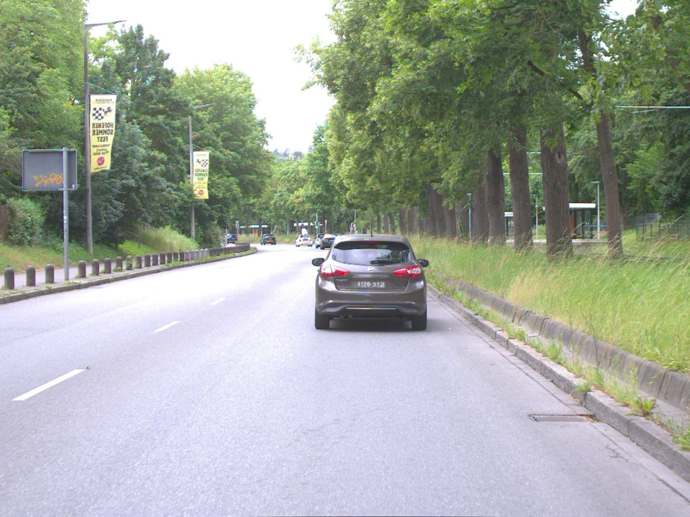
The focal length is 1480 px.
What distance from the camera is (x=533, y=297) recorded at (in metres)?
24.2

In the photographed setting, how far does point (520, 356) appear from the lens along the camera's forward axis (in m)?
18.5

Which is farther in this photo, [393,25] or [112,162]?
[112,162]

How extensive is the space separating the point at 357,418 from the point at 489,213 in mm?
44916

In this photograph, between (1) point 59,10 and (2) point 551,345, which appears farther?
(1) point 59,10

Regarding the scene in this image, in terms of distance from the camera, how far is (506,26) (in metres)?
25.2

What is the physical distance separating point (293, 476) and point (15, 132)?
176 feet

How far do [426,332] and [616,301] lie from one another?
256 inches

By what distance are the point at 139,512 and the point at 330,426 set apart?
366cm

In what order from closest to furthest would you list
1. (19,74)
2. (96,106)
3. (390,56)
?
(390,56) → (19,74) → (96,106)

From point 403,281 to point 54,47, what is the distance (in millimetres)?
50491

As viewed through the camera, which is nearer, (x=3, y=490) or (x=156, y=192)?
(x=3, y=490)

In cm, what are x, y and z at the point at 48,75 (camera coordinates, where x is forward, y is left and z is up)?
(6296, 1258, 773)

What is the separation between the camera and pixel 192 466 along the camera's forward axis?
9.70 meters

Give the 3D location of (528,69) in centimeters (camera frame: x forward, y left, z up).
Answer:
(3092, -384, 394)

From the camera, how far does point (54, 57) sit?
6731 cm

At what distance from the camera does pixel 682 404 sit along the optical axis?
458 inches

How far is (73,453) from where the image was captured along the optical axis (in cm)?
1005

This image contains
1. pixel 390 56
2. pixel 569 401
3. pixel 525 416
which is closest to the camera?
pixel 525 416

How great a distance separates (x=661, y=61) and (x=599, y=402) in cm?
755

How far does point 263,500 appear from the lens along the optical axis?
8442mm

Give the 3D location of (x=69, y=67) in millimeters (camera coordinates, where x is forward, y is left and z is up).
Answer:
(70670, 13149, 9047)

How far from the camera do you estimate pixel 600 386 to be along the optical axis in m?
13.1
